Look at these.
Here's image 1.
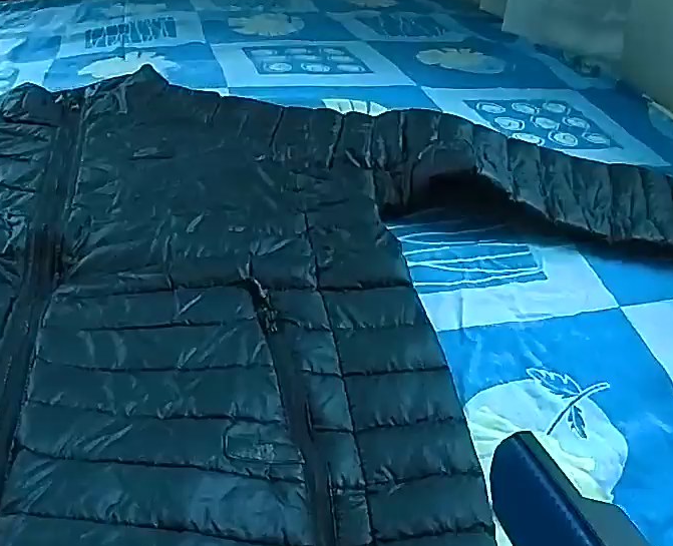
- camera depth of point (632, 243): 506 millimetres
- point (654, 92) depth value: 811 millimetres
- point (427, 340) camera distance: 383 millimetres
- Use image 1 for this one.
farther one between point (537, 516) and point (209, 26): point (209, 26)
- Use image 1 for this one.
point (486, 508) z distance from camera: 290 millimetres
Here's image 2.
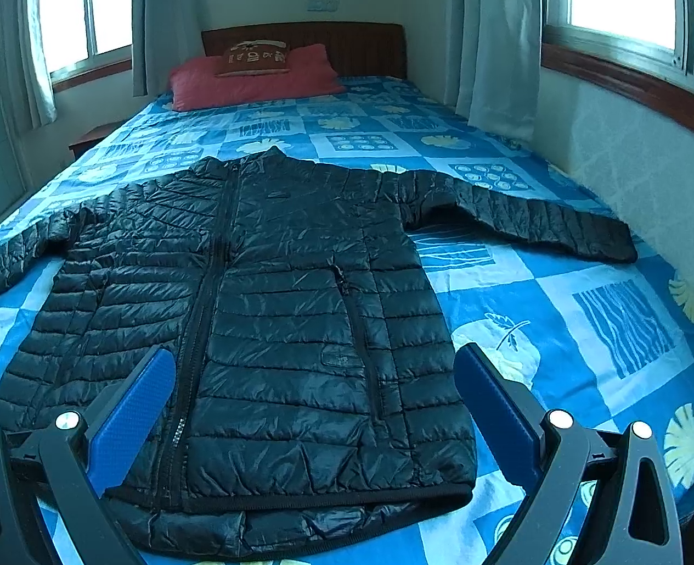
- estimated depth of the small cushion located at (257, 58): 1270 millimetres
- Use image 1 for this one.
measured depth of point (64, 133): 573 millimetres
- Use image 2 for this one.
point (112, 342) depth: 285 millimetres
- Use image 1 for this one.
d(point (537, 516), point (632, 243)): 475 millimetres
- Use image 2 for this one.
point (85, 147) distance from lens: 1345 millimetres
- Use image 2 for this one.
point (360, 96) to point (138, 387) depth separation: 1255 millimetres
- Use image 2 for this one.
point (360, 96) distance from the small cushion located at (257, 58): 516 millimetres
